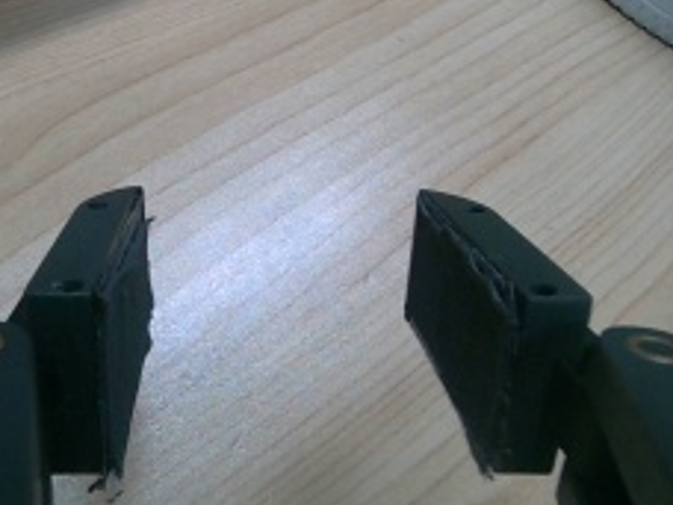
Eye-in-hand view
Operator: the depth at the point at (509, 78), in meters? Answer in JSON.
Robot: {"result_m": 0.206}
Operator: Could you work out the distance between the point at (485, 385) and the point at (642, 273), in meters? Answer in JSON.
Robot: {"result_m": 0.112}
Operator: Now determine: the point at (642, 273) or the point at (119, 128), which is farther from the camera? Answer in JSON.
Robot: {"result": "point at (642, 273)"}
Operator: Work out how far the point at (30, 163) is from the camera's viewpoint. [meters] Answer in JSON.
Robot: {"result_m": 0.141}
